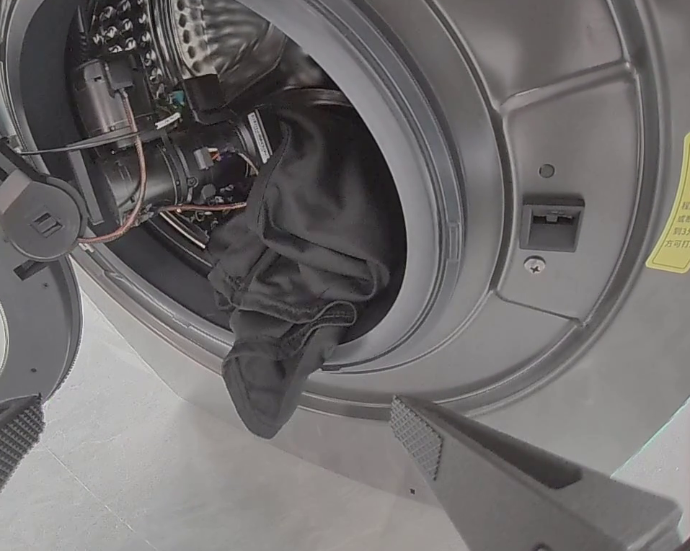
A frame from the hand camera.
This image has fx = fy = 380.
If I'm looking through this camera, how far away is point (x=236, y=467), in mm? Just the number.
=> 544
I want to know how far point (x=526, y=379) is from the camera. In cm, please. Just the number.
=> 20.4
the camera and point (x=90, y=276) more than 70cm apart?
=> No.
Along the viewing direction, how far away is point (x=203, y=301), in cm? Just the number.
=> 33.8
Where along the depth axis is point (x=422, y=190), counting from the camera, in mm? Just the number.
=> 140
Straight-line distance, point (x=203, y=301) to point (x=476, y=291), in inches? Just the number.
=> 9.9
